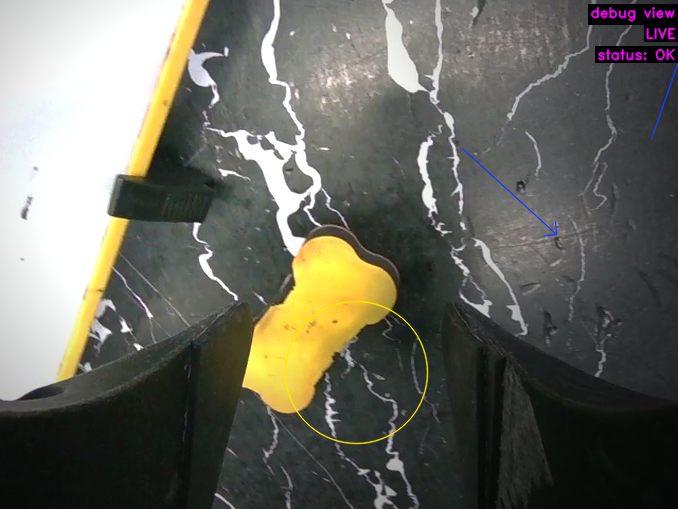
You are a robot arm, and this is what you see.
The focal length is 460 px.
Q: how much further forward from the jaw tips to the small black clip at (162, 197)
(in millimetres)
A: 24 millimeters
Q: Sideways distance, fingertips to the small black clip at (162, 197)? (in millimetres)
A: left 56 millimeters
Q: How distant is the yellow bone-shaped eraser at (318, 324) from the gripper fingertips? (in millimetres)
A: 15 millimeters
